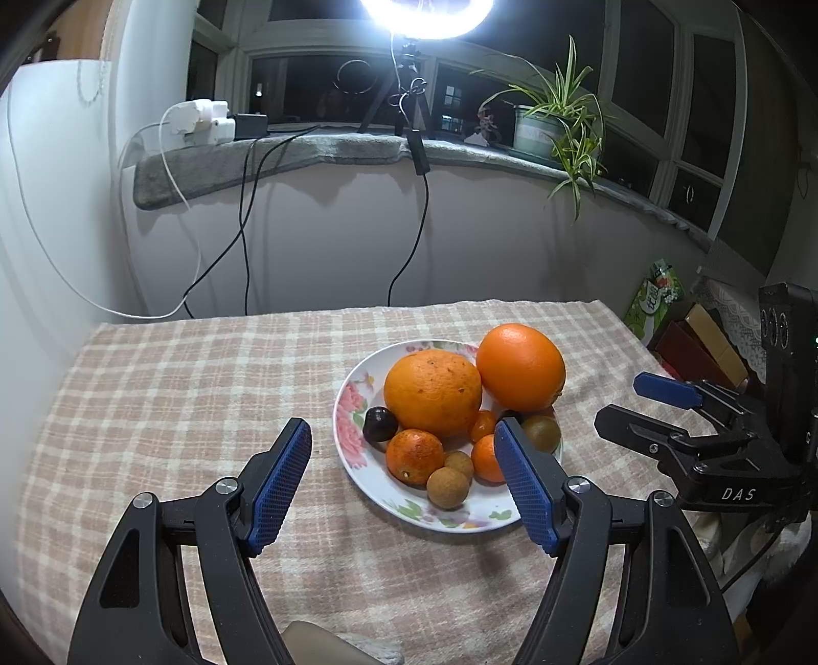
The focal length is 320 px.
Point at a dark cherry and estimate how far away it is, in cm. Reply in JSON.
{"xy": [380, 424], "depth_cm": 21.5}
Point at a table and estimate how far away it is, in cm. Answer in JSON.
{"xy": [169, 388], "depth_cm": 24.5}
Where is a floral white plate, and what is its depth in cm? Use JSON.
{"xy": [353, 403], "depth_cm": 23.8}
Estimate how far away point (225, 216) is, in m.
0.404
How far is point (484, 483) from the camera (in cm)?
21.1
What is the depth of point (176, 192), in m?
0.344
